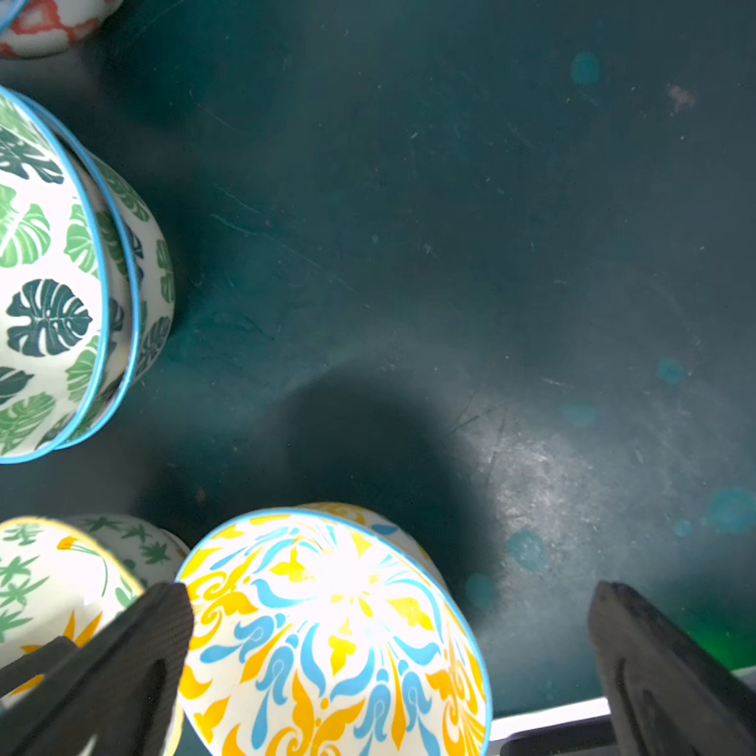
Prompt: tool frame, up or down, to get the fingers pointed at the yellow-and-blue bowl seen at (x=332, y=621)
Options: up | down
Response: down

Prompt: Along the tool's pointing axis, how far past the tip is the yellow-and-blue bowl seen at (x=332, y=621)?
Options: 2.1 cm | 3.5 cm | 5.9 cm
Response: 5.9 cm

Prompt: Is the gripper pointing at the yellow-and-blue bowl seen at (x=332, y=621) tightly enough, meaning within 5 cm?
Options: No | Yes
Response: No

